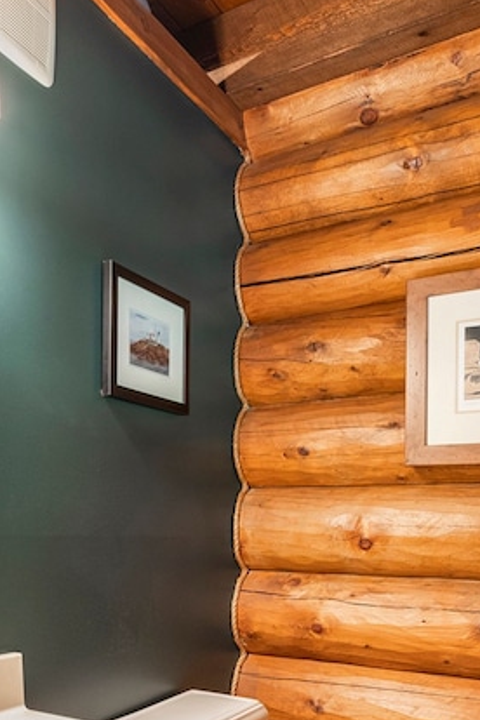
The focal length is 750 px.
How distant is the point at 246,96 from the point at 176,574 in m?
1.51

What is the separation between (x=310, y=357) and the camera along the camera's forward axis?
2369 mm

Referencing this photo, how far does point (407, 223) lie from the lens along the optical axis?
2311 mm

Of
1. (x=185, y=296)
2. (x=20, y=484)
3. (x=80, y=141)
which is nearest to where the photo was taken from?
(x=20, y=484)

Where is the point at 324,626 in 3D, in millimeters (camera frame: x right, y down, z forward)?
(247, 783, 2132)

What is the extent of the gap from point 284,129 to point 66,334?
1.17m

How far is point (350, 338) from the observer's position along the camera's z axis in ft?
7.60

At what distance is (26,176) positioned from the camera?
1675 mm

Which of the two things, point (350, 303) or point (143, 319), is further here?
point (350, 303)

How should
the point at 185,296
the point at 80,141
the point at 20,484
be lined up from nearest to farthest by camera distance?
the point at 20,484, the point at 80,141, the point at 185,296

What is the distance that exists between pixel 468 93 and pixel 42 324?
137cm

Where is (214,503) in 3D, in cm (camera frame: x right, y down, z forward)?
(-8, 44, 225)

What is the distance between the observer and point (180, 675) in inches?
76.7

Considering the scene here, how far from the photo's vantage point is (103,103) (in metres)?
1.98

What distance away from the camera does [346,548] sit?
85.8 inches

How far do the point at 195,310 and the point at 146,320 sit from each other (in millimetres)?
302

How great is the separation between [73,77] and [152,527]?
110cm

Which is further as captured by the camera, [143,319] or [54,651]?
[143,319]

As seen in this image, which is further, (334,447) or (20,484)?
(334,447)

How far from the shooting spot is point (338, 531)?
220cm

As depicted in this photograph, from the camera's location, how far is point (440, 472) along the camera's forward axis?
212cm

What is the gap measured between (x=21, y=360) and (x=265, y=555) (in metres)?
1.09

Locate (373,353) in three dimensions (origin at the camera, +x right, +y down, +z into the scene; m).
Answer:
(0.37, 0.00, 2.27)
